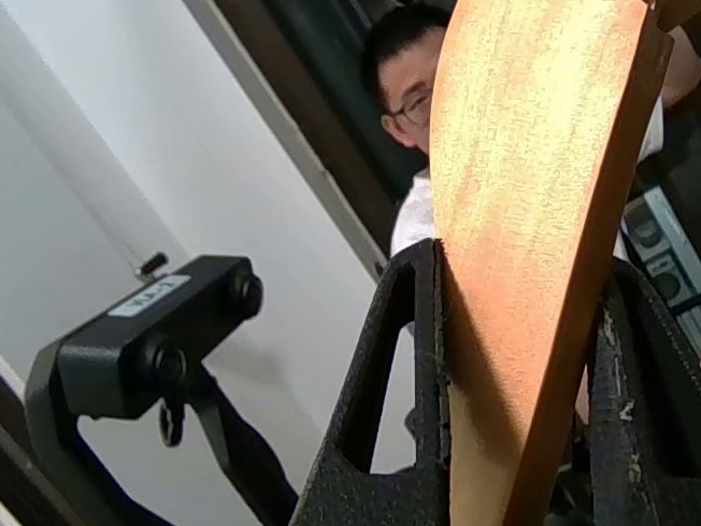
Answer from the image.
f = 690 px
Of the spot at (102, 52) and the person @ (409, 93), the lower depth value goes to the person @ (409, 93).
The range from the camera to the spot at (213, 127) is 1.37 metres.
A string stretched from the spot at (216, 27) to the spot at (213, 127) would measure 0.18 metres.
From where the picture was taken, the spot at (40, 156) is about 1.26 metres away.
